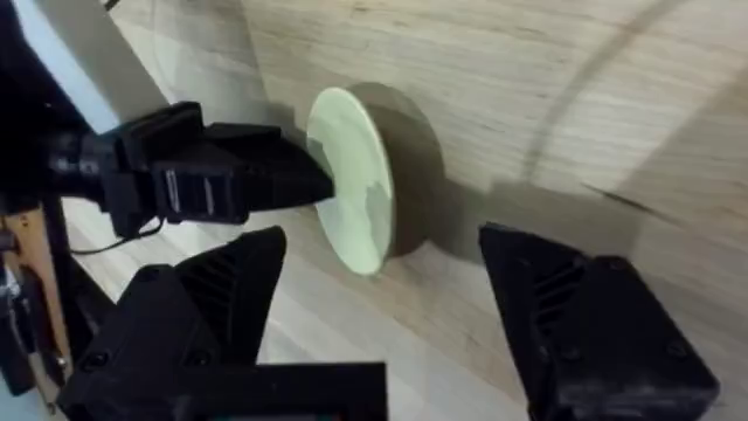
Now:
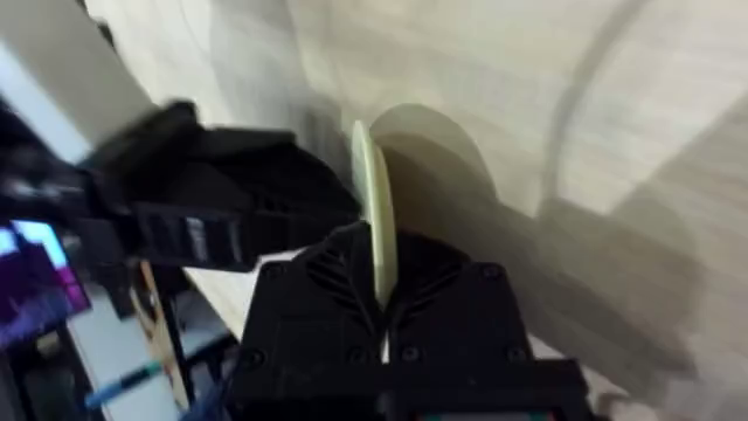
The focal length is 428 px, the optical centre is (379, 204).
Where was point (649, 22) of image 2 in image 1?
[488, 66]
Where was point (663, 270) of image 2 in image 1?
[511, 218]
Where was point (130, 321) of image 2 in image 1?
[24, 393]
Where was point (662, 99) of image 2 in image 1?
[499, 110]
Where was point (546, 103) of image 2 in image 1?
[437, 116]
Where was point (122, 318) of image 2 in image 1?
[14, 390]
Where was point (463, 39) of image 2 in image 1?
[384, 76]
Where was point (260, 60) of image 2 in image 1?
[224, 94]
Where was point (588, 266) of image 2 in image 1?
[470, 224]
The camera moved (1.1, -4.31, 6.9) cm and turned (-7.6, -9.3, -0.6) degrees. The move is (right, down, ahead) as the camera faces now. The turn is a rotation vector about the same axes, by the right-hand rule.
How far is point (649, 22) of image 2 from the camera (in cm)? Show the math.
In image 1: (488, 66)
Lens distortion: small
With the camera's turn undone = (488, 66) rotated by (7.6, 9.3, 0.6) degrees = (577, -9)
Parallax in x = 577 - 649 = -72 px
Pixels from centre = 577 - 379 = 198 px
Depth = (focal length * move right - pixels from centre * move ahead) / parallax = (428 * 1.1 - 198 * 6.9) / (-72) = (470.8 - 1366.2) / (-72) = -895.4 / (-72) = 12.4 cm
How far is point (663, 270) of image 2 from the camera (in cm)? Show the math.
In image 1: (511, 218)
Lens distortion: small
With the camera's turn undone = (511, 218) rotated by (7.6, 9.3, 0.6) degrees = (593, 162)
Parallax in y = 162 - 270 = -108 px
Pixels from centre = 162 - 204 = -42 px
Depth = (focal length * move down - pixels from centre * move ahead) / parallax = (428 * (-4.31) - (-42) * 6.9) / (-108) = (-1844.68 - (-289.8)) / (-108) = -1554.88 / (-108) = 14.4 cm
